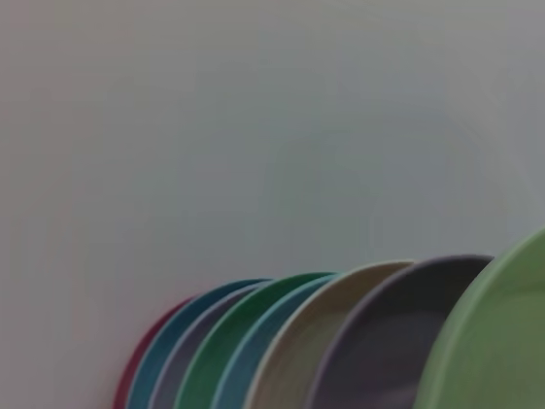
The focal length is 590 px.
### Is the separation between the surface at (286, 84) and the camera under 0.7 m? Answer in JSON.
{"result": true}

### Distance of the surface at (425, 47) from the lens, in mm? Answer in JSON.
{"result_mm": 491}

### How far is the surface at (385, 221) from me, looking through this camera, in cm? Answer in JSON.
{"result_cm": 46.6}

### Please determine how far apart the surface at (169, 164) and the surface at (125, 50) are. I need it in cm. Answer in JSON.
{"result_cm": 8.8}

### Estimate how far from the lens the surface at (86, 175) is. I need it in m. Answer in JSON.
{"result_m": 0.410}

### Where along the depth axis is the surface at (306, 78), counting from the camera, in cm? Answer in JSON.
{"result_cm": 46.4}

